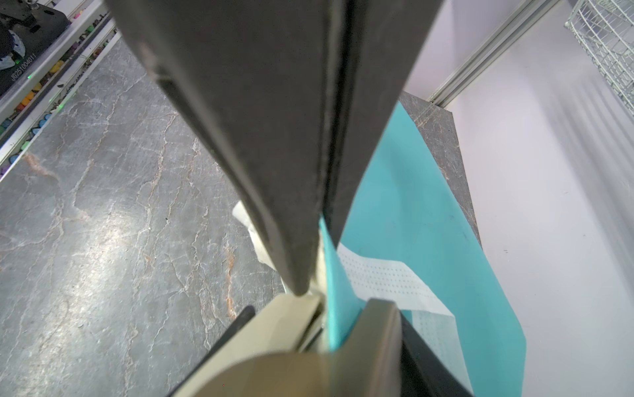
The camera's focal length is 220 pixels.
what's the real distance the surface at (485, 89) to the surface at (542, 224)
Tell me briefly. The distance separating the surface at (485, 89) and the surface at (542, 224) is roughly 31.1 centimetres.
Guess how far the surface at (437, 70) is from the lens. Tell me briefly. The z-distance from the camera to the surface at (437, 70) is 54.7 centimetres.
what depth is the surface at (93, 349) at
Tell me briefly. Relative to the camera, the surface at (93, 349) sits at a depth of 21.5 centimetres.
